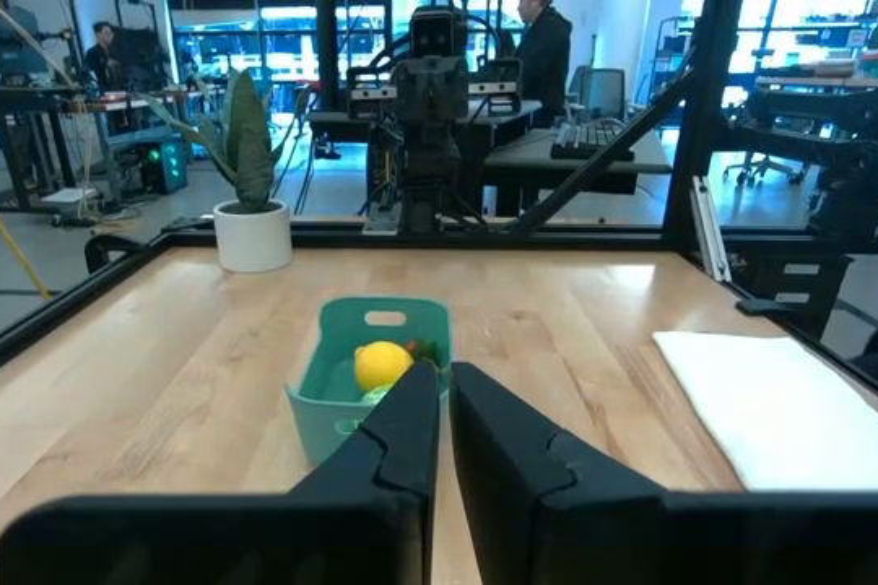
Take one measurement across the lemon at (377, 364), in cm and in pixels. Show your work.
Physical span: about 4.2 cm
Opposite edges: (355, 372), (409, 353)
Span in pixels = sqrt((409 - 355)^2 + (372 - 353)^2) = 57 px
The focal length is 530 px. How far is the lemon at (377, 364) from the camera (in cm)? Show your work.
Depth = focal length * physical span / span in pixels = 530 * 4.2 / 57 = 39.1 cm
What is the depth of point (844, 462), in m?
0.319
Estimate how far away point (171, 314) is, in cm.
55.1
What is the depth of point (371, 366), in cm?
38.0
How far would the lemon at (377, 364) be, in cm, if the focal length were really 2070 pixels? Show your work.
Depth = focal length * physical span / span in pixels = 2070 * 4.2 / 57 = 152.5 cm
